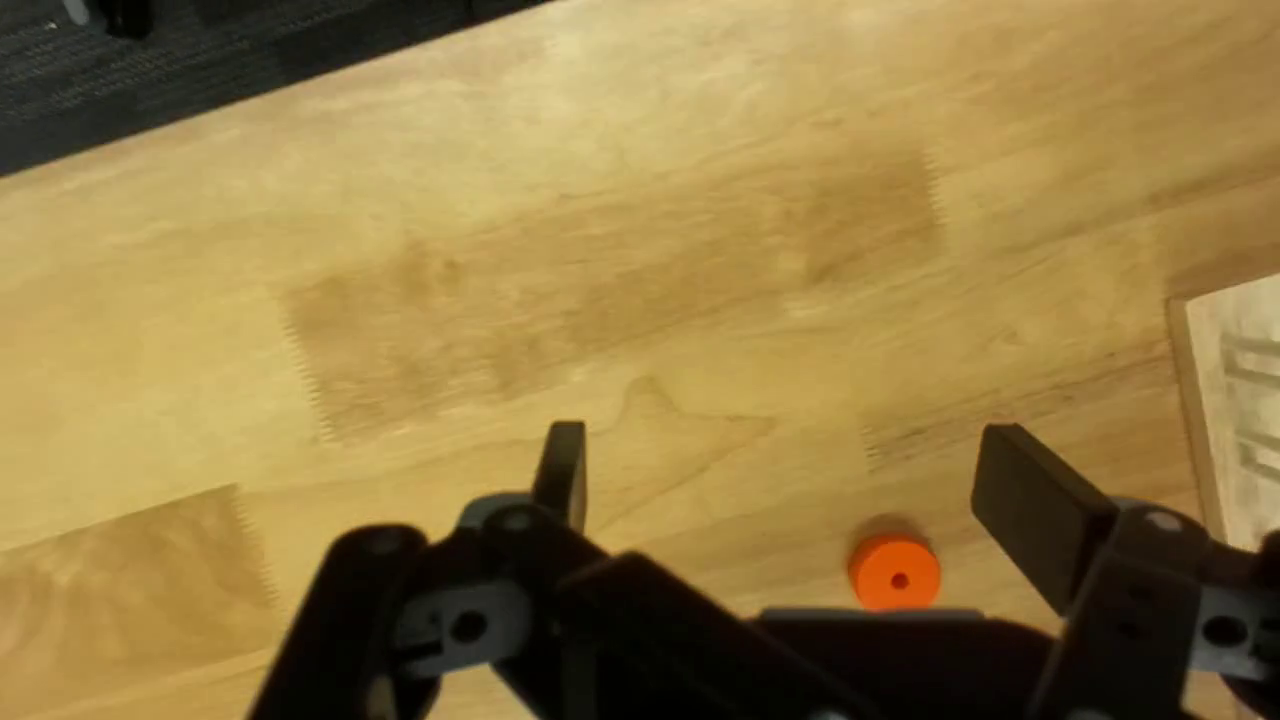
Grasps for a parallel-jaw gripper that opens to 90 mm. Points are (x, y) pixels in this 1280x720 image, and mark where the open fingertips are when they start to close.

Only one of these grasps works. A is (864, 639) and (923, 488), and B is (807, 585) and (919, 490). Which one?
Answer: A

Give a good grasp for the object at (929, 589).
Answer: [[883, 615], [900, 509]]

